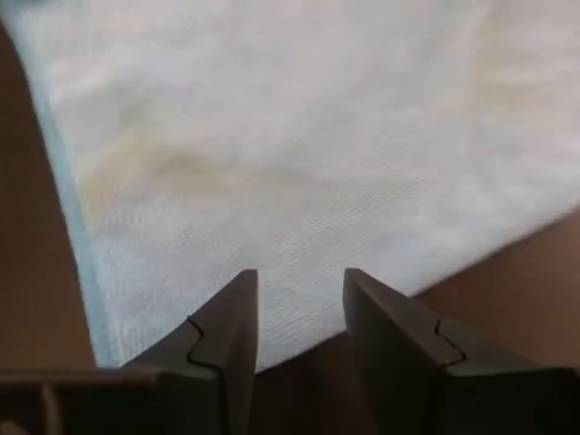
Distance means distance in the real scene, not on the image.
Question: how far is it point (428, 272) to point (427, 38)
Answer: I'd say 12.0 cm.

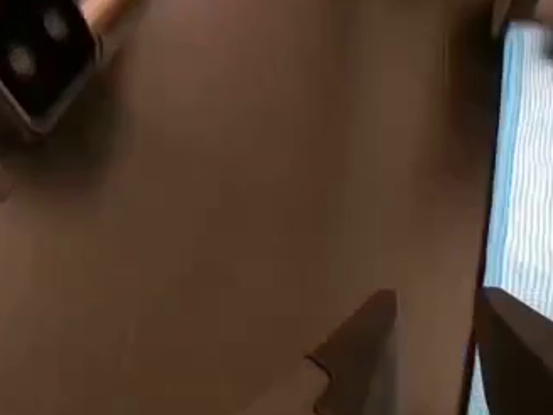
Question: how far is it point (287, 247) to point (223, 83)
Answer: I'd say 7.6 cm.

